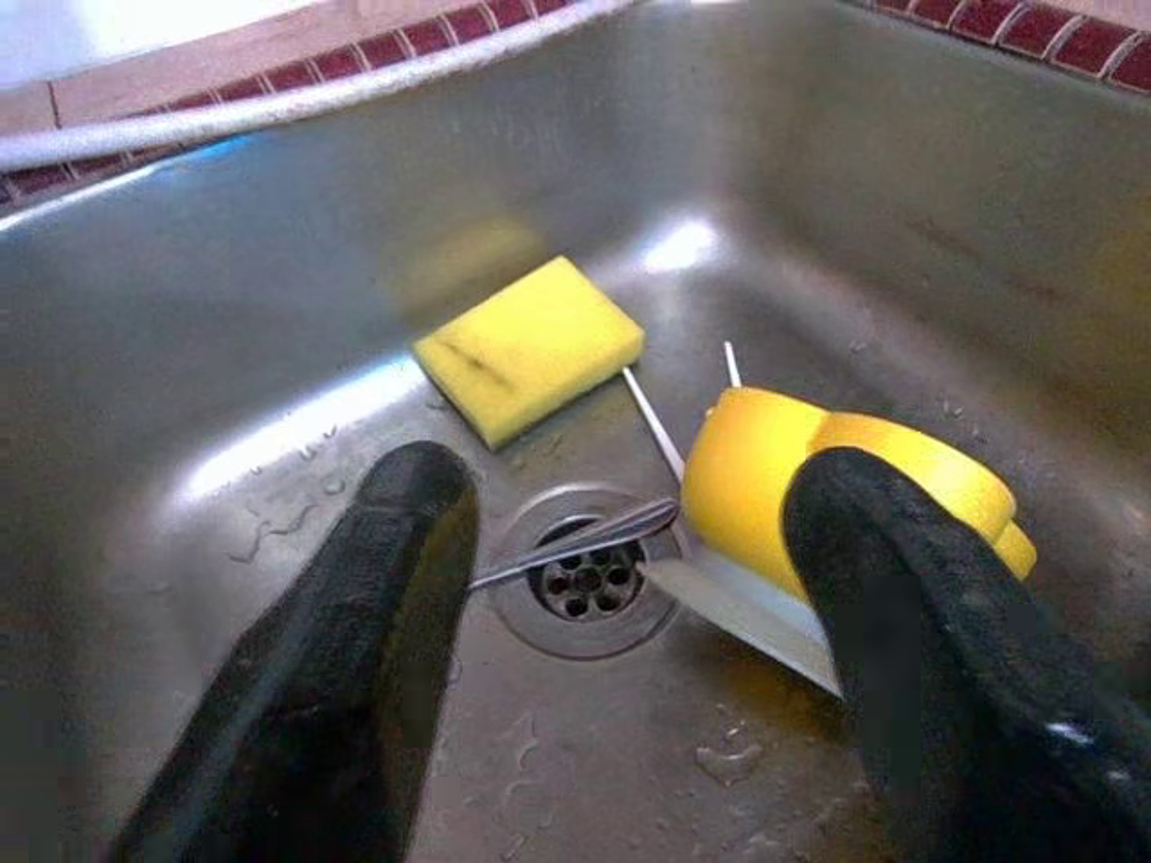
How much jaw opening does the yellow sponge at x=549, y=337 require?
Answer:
It's about 3.6 inches across.
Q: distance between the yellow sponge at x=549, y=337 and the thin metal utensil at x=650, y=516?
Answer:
About 4.0 inches, straight-line.
